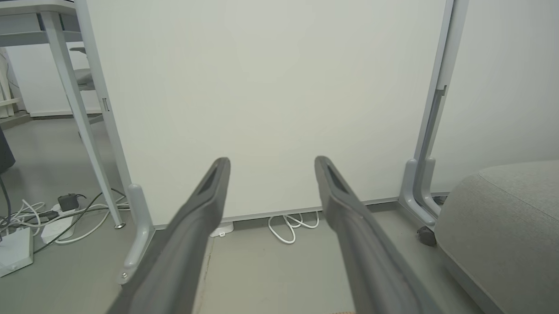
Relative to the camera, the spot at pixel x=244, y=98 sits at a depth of 63.8 cm.
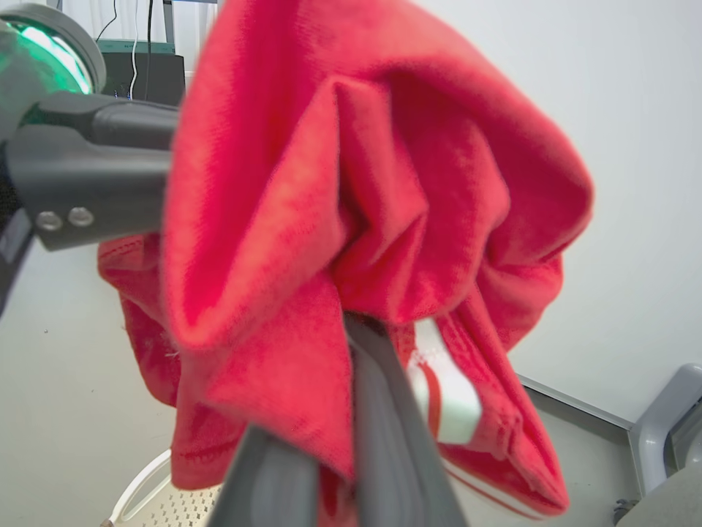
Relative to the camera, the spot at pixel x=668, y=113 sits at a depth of 46.1 cm.
